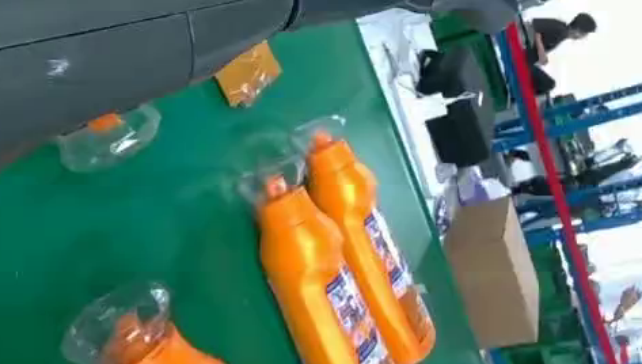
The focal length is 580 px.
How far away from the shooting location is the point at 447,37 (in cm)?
241.4

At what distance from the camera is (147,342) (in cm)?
35.0

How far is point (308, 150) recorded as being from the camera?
0.630m

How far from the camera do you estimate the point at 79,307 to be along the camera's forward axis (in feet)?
1.205
